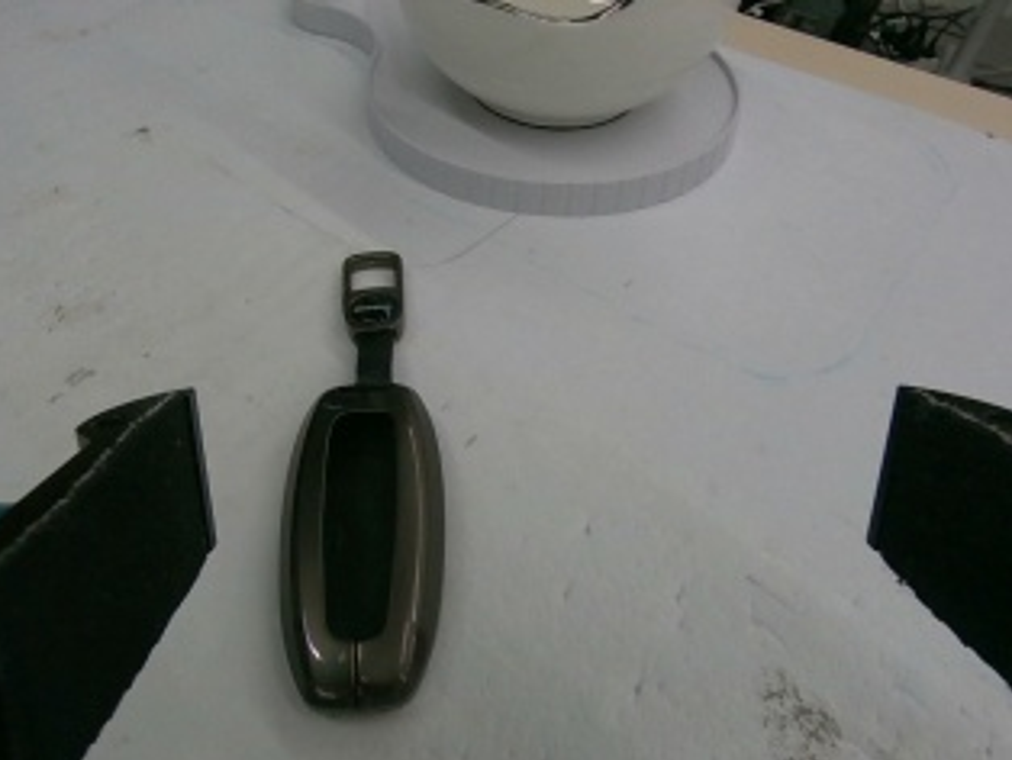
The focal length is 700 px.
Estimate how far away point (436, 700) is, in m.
0.160
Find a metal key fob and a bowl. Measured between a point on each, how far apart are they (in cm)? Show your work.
Metal key fob: pixel (365, 491), depth ≈ 18.0 cm
Bowl: pixel (562, 59), depth ≈ 24.0 cm
Offset in the image plane ≈ 15.1 cm
Depth offset = 24.0 − 18.0 = 6.0 cm
Straight-line distance = √(offset in the image plane² + depth offset²) = √(15.1² + 6.0²) = 16.2 cm
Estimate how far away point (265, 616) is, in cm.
17.2
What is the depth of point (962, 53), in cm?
159.7
